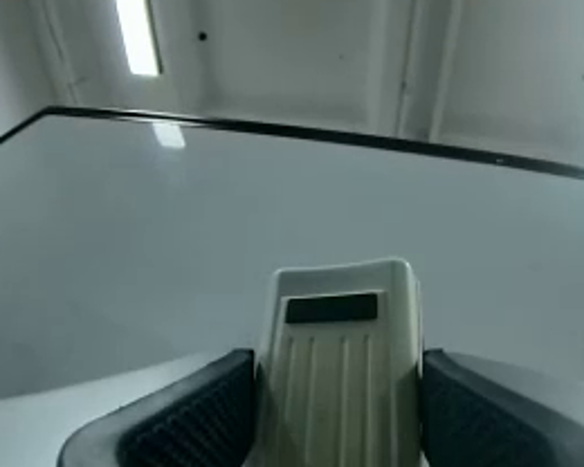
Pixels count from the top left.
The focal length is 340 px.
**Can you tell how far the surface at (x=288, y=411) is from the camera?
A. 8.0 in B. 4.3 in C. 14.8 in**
B

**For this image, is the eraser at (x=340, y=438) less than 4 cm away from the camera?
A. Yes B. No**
B

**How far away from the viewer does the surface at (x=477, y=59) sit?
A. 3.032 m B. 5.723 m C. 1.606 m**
C

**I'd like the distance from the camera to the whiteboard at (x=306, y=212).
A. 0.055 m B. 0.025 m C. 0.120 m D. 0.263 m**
D

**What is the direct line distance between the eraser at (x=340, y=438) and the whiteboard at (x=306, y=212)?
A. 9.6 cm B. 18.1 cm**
B

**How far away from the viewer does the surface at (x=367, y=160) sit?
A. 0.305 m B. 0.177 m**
A

